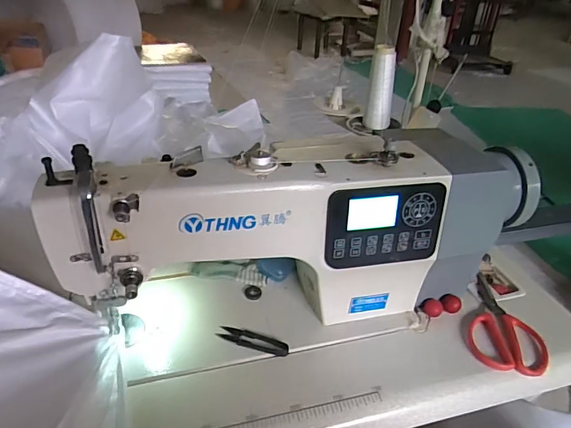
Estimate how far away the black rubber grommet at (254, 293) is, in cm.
64.7
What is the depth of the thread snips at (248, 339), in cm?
57.2
